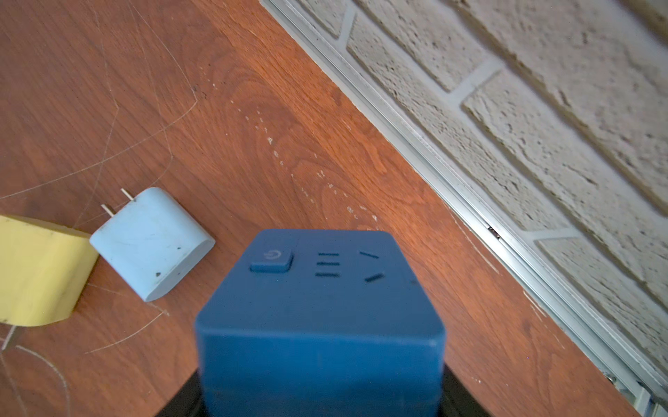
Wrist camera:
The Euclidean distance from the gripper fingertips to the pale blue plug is 10 cm.
